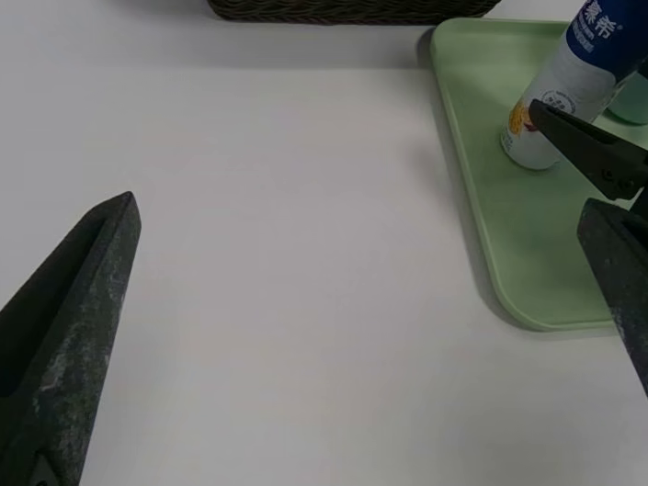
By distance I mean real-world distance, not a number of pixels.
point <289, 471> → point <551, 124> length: 23.9 centimeters
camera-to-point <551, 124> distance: 33.3 centimeters
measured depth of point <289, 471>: 31.4 centimeters
